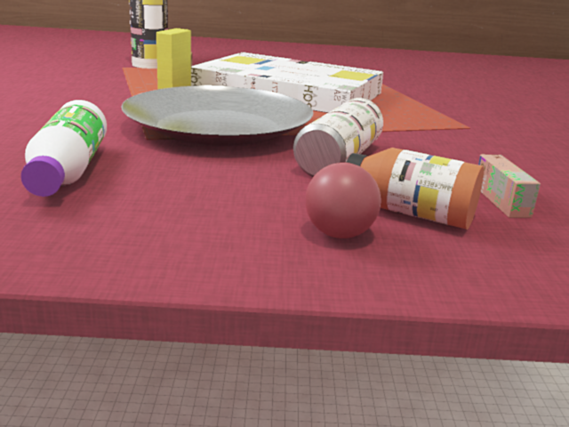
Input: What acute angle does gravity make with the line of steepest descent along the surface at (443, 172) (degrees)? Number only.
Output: 54
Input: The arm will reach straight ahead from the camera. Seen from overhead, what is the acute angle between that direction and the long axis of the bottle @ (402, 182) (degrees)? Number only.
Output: 64
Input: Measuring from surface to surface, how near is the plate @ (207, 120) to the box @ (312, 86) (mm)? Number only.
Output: 34
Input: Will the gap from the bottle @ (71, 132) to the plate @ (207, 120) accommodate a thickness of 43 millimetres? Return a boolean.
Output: false
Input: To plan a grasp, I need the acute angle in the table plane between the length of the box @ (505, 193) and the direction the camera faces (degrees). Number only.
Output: 8
